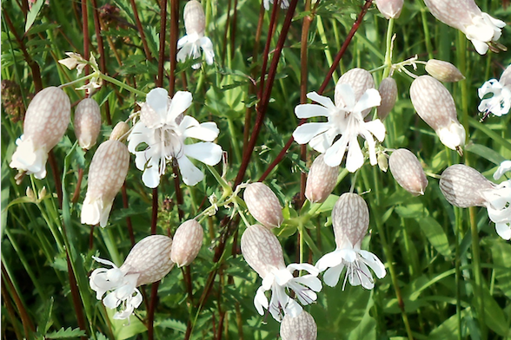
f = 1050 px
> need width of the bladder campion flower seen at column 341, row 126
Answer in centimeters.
About 1.9 cm.
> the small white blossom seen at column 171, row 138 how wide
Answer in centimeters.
Probably around 2.1 cm.
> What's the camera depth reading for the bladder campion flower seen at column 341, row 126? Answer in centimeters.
About 22.7 cm from the camera.
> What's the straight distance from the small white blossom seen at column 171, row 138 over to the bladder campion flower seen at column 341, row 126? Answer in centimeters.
3.7 cm or so.
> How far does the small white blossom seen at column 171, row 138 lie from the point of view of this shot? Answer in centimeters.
23.0 cm or so.
